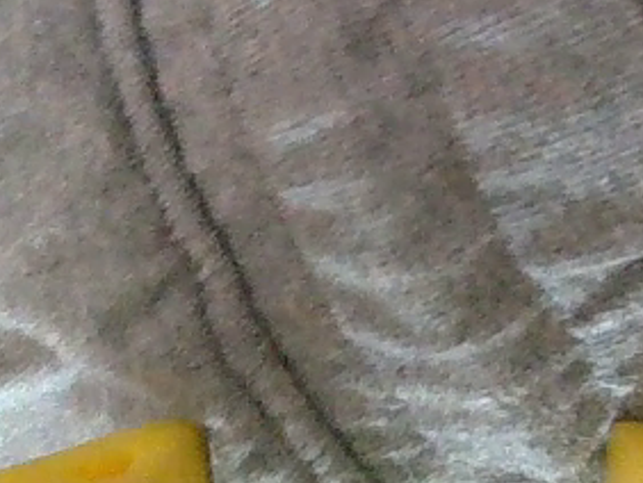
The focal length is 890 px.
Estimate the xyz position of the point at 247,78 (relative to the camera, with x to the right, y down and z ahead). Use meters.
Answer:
(-0.008, -0.017, 0.093)

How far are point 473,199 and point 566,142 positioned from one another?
0.45 inches

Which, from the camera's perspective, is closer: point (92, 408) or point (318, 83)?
point (318, 83)

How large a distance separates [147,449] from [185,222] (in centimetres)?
2.8

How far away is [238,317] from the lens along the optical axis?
0.348 ft

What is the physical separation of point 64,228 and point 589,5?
0.216 feet

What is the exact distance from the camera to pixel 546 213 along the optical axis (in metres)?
0.09

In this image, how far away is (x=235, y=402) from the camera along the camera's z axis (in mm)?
109

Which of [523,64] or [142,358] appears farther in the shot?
[142,358]

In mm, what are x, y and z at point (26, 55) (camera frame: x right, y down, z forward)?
(-34, -21, 104)

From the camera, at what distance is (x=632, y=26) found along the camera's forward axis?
78mm

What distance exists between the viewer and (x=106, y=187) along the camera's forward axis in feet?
0.35

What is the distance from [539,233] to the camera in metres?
0.09

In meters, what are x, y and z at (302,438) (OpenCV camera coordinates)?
(-0.002, 0.023, 0.108)

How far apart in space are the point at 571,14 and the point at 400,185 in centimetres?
2.4

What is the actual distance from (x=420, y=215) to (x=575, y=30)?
24 millimetres

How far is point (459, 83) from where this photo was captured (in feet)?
0.28

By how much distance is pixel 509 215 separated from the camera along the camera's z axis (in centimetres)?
9.0

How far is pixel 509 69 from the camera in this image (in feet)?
0.27

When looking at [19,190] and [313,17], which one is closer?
[313,17]

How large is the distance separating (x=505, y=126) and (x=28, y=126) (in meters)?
0.06
